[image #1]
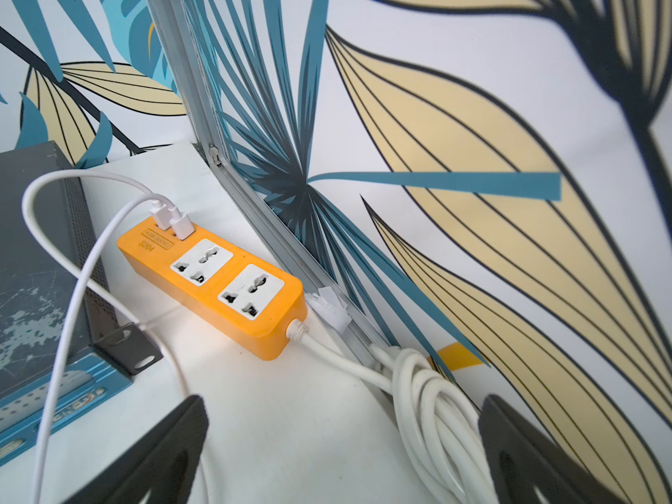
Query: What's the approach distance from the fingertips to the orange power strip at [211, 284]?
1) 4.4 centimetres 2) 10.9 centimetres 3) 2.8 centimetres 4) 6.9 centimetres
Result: 2) 10.9 centimetres
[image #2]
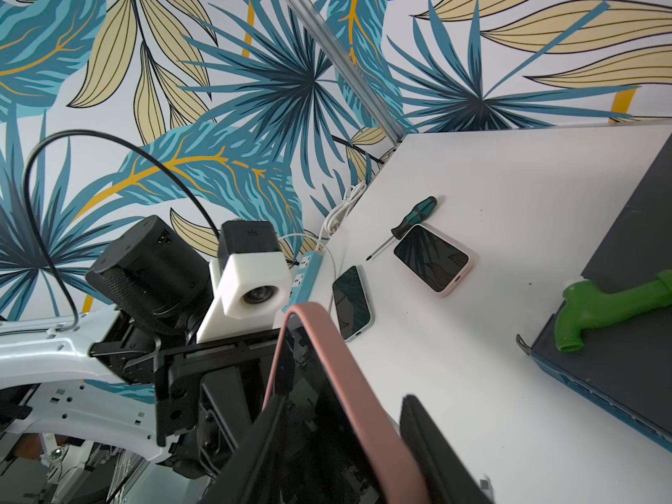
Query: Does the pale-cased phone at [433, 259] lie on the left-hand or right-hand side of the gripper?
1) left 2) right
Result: 2) right
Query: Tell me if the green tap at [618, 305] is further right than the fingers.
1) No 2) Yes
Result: 2) Yes
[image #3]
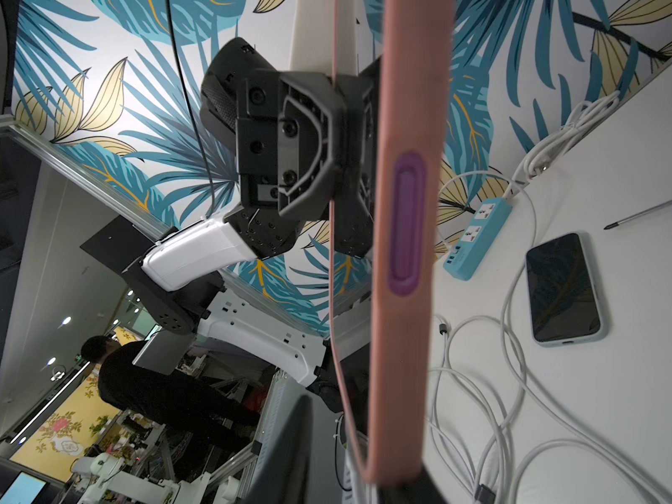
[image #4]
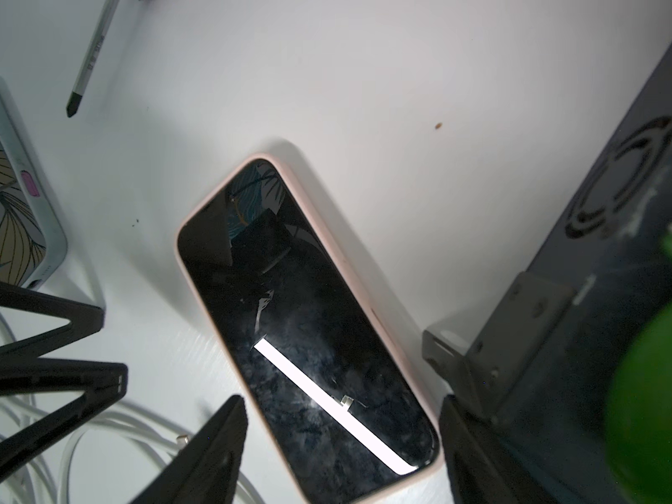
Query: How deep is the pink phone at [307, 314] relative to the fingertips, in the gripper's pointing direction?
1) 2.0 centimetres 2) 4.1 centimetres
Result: 2) 4.1 centimetres
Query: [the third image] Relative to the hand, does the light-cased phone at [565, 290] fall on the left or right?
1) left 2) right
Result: 2) right
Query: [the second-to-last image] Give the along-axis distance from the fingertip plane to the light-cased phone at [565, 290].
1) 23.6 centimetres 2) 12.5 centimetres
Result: 1) 23.6 centimetres
